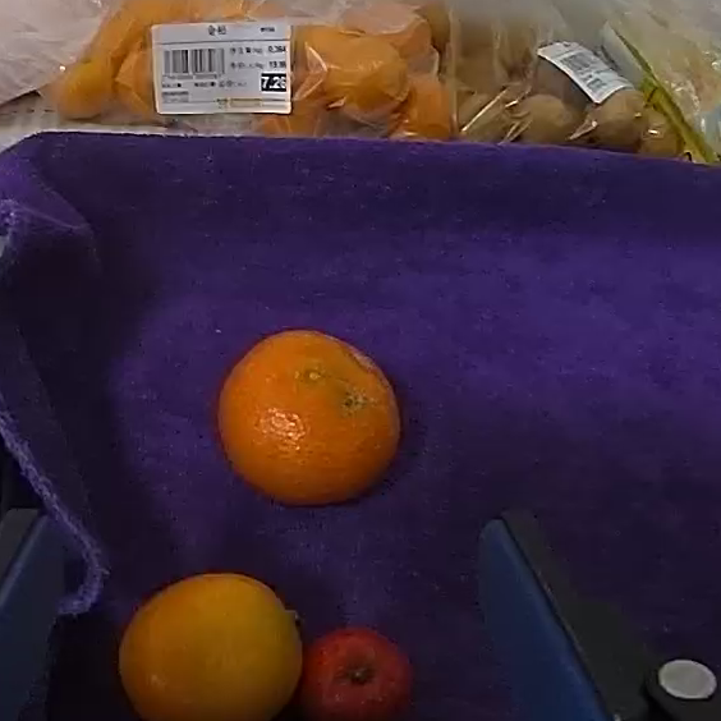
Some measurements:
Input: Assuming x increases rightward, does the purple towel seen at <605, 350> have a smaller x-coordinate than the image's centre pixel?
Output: No.
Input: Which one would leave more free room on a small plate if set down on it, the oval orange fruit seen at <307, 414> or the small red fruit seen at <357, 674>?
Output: The small red fruit.
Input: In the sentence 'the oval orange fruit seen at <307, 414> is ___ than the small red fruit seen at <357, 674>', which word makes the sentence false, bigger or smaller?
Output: Smaller.
